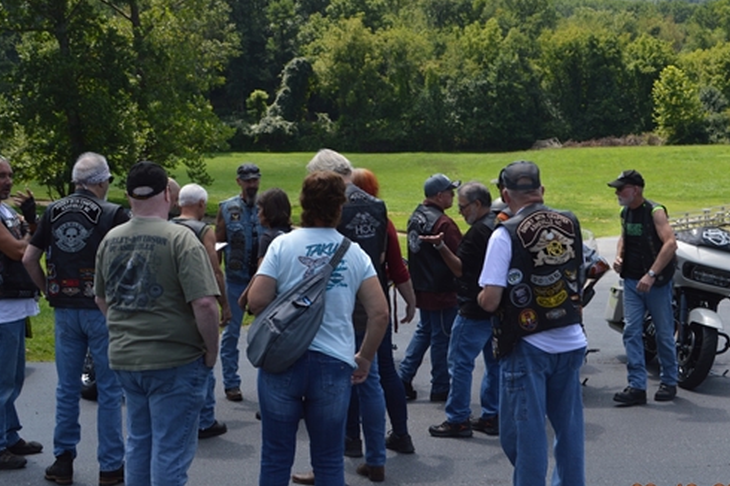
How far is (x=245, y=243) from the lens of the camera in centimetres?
763

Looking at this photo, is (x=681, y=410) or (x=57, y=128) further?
(x=57, y=128)

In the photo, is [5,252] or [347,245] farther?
[5,252]

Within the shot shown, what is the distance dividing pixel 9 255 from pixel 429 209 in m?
2.97

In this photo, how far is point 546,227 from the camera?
196 inches

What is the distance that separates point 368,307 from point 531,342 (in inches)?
37.1

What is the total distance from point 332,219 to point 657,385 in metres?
4.85

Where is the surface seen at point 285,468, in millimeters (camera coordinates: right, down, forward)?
(-372, 1054, 4441)

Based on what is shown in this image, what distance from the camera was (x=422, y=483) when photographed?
228 inches

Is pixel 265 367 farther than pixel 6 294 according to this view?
No

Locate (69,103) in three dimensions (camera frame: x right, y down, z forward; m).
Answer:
(-9.26, -4.36, 29.65)

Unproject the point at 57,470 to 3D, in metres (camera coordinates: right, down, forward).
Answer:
(-1.85, 1.37, 5.74)

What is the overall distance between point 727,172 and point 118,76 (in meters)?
46.4

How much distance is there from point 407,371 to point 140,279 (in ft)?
11.8

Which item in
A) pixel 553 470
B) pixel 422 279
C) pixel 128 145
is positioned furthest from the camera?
pixel 128 145

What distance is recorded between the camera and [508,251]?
4.96 metres

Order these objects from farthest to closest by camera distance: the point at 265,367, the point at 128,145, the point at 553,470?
the point at 128,145, the point at 553,470, the point at 265,367

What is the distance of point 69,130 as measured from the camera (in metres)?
30.2

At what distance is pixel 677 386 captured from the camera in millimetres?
7953

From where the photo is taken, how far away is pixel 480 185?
7.04 meters

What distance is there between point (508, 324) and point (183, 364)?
169 cm

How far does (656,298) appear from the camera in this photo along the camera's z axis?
762cm

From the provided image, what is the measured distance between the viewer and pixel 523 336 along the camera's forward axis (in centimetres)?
497
